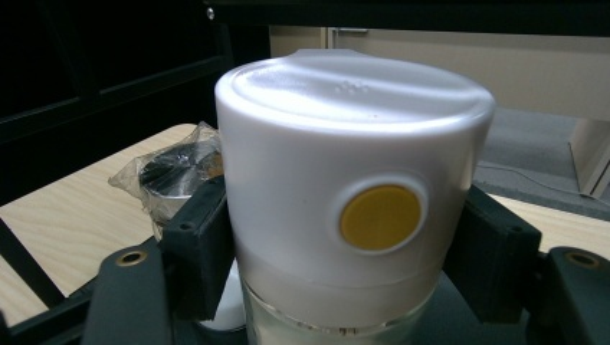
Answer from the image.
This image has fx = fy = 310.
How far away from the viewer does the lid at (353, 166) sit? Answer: roughly 43 mm
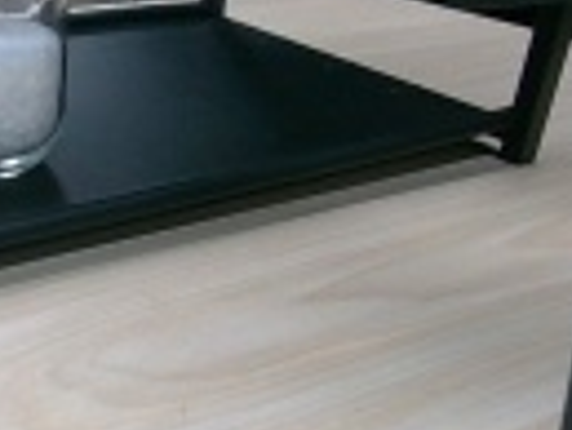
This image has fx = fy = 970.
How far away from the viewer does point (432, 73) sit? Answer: roughly 524 mm
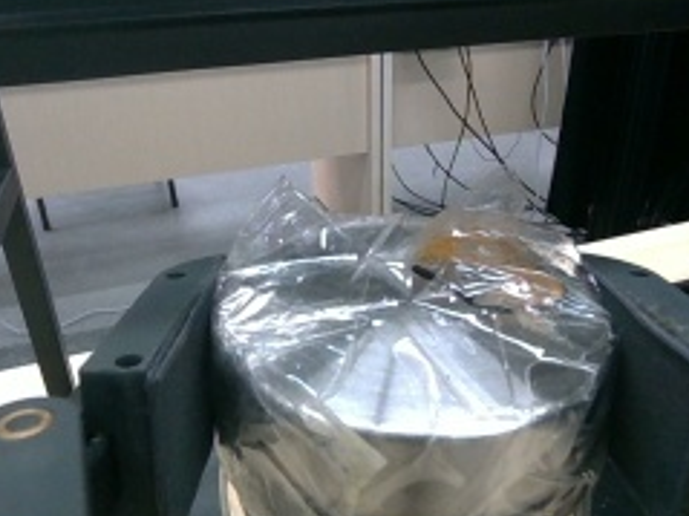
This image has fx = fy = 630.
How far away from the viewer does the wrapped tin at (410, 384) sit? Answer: roughly 63 mm
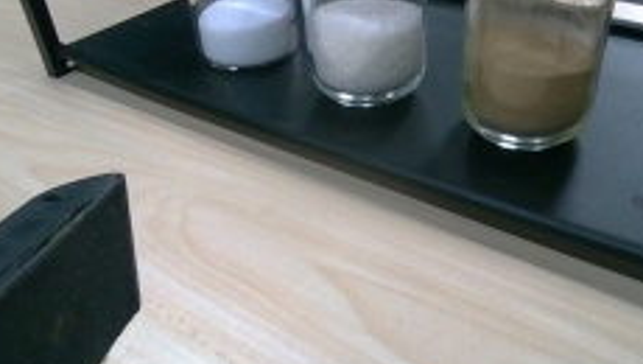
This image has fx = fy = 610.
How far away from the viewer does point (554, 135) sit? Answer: roughly 253 mm
